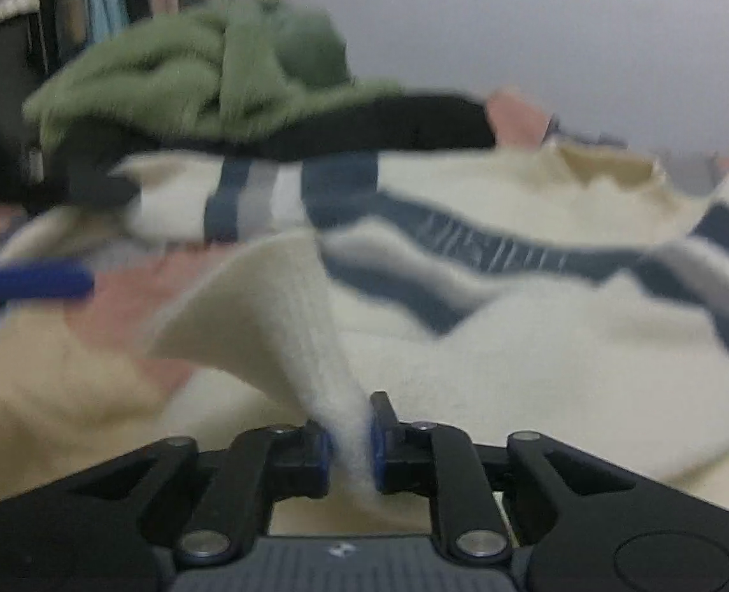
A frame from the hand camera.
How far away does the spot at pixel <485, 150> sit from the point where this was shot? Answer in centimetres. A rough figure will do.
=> 66
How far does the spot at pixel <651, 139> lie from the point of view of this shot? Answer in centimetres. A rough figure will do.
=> 140
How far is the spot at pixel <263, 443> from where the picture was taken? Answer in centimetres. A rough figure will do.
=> 9
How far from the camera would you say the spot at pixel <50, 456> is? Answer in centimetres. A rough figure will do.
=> 22
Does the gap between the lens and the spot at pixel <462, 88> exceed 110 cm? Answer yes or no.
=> Yes.
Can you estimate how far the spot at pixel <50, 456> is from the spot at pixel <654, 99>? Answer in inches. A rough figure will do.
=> 71
